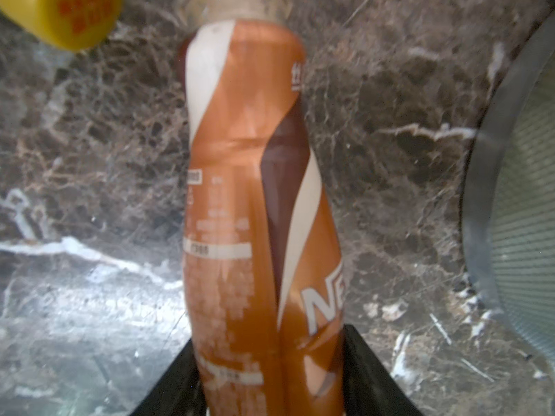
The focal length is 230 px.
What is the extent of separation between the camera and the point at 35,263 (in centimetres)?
10.1

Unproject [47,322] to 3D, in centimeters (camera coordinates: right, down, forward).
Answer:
(-10.7, 5.0, 10.7)

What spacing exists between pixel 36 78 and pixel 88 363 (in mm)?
121

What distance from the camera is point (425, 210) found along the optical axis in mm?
129

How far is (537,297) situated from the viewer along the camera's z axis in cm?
10.9

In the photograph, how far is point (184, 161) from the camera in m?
0.102

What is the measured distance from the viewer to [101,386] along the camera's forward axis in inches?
4.68

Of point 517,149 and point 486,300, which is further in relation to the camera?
point 486,300

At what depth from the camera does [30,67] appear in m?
0.086

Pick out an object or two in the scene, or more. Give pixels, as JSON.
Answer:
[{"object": "brown bottle", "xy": [250, 180]}]

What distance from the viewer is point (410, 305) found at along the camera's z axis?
0.142 m

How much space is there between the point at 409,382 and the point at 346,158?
0.148m

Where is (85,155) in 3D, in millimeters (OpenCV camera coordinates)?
(-79, -20, 95)

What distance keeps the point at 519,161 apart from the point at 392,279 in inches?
3.10

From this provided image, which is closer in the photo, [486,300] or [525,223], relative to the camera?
[525,223]

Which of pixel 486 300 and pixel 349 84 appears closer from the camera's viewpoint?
pixel 349 84

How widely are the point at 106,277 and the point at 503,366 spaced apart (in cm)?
26.1

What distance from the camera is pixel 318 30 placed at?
0.329 feet
